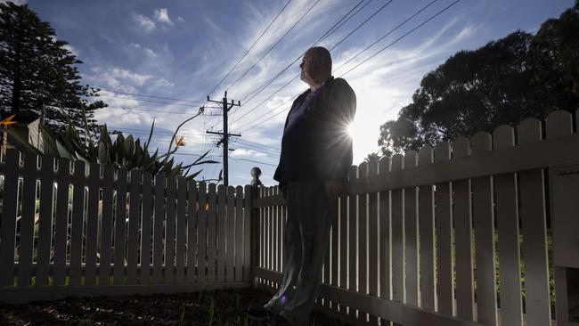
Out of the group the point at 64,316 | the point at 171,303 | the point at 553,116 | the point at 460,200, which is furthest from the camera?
the point at 171,303

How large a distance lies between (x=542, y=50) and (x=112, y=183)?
21250 mm

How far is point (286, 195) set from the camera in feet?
9.41

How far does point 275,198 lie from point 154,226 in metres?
1.18

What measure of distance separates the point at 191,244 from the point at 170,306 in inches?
35.6

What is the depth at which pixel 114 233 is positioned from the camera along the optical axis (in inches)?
155

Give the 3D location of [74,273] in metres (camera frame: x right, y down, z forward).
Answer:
(-1.84, 0.95, 3.70)

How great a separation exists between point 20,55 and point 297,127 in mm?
31187

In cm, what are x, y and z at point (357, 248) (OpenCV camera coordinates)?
(45, 56, 284)

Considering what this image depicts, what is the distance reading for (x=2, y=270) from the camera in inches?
138

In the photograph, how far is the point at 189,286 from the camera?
4.12 m

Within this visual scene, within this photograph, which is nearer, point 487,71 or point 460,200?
point 460,200

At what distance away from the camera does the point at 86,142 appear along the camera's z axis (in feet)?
17.8

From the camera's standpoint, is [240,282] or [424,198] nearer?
[424,198]

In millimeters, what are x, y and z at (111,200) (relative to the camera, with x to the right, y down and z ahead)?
(-1591, 339, 3871)

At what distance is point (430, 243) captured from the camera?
7.51 feet

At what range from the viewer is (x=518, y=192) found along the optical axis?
6.41 feet

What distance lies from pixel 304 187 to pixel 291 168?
5.8 inches

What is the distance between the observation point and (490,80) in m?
21.6

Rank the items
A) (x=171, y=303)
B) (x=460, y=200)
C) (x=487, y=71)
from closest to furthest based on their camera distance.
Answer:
1. (x=460, y=200)
2. (x=171, y=303)
3. (x=487, y=71)

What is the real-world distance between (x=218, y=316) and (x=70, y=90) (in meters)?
30.6

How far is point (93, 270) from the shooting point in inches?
149

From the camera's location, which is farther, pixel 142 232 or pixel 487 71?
pixel 487 71
